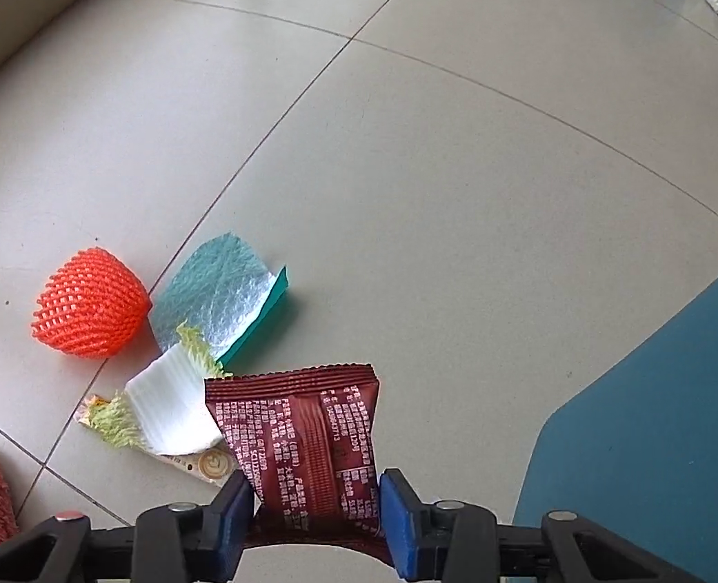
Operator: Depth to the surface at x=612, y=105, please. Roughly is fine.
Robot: 624 mm.
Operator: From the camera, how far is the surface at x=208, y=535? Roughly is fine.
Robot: 91 mm.
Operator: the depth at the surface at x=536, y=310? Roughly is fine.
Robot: 460 mm.
